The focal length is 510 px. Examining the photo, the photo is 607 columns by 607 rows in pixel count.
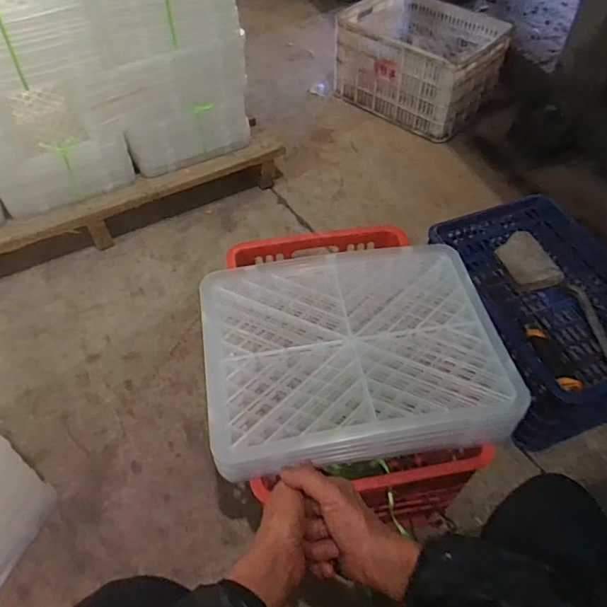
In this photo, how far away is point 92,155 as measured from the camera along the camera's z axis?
1.202 metres

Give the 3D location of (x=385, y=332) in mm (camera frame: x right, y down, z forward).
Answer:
(123, 43, 768)

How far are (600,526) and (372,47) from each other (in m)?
1.452

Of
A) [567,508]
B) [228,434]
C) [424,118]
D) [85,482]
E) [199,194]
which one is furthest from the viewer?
[424,118]

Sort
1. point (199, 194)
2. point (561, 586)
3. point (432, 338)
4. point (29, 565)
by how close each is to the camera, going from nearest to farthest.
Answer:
point (561, 586) → point (432, 338) → point (29, 565) → point (199, 194)

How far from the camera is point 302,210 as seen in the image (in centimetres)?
146.1

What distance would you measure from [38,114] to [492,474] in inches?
51.99

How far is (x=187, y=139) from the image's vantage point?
126.3cm

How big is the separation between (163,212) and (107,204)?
0.157 m

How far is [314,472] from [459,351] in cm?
33.8

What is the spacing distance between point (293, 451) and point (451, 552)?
9.60 inches

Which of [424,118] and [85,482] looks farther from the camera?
[424,118]

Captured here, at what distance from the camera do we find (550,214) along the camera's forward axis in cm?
115.1

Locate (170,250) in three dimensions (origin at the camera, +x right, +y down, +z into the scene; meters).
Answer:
(-0.345, -0.138, 1.326)

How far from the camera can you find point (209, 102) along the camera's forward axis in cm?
122.6

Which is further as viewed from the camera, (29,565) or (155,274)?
(155,274)

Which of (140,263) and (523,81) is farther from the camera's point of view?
(523,81)

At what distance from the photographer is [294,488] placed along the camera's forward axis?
1.680 ft

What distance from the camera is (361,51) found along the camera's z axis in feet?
5.196

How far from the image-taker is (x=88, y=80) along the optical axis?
43.18 inches

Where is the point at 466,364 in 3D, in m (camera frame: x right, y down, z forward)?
(0.233, 0.087, 0.732)

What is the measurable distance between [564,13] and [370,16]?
603mm

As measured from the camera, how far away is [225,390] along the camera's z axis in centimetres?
70.7
